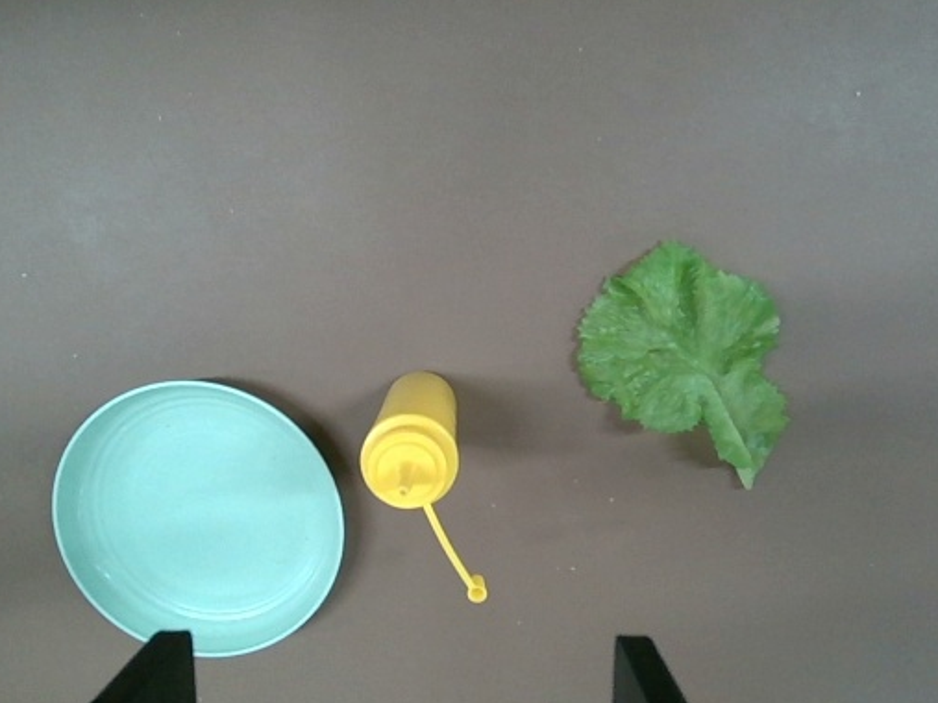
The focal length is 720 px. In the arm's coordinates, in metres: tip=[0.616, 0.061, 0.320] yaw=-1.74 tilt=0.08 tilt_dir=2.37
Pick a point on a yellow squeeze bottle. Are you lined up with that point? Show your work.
Yellow squeeze bottle: pixel (409, 448)
Spot straight below the gripper: (448, 445)
Offset right in the image ≈ -0.018 m
Offset up in the image ≈ 0.003 m
Image right, in the arm's axes = (cos(yaw), sin(yaw)) = (cos(-1.74), sin(-1.74)) = (-0.168, -0.986)
Image up, in the arm's axes = (-sin(yaw), cos(yaw)) = (0.986, -0.168)
Move = offset right * image right + offset up * image up = -0.018 * (-0.168, -0.986) + 0.003 * (0.986, -0.168) = (0.006, 0.017) m
Target = tip + move = (0.616, 0.061) + (0.006, 0.017) = (0.622, 0.078) m
Length of the move = sqrt(0.006^2 + 0.017^2) = 0.018 m
Lined up (within 0.02 m)? 0.018 < 0.02, so yes
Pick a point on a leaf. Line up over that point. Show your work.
Leaf: pixel (678, 333)
Spot straight below the gripper: (448, 445)
Offset right in the image ≈ 0.141 m
Offset up in the image ≈ 0.041 m
Image right, in the arm's axes = (cos(yaw), sin(yaw)) = (cos(-1.74), sin(-1.74)) = (-0.168, -0.986)
Image up, in the arm's axes = (-sin(yaw), cos(yaw)) = (0.986, -0.168)
Move = offset right * image right + offset up * image up = 0.141 * (-0.168, -0.986) + 0.041 * (0.986, -0.168) = (0.017, -0.146) m
Target = tip + move = (0.616, 0.061) + (0.017, -0.146) = (0.633, -0.085) m
Length of the move = sqrt(0.017^2 + (-0.146)^2) = 0.147 m
Lined up already (within 0.02 m)? 0.147 >= 0.02, so no
